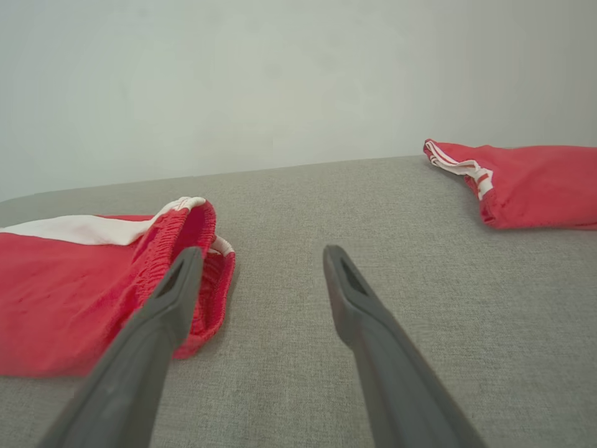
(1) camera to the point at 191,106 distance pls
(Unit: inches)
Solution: 24.3 inches.
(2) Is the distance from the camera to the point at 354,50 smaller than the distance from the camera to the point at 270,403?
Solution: No.
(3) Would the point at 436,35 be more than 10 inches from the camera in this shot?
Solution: Yes.
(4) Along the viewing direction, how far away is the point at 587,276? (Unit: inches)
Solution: 8.9 inches.
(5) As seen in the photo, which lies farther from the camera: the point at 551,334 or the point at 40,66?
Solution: The point at 40,66.
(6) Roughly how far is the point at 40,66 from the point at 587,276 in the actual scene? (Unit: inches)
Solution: 35.6 inches.
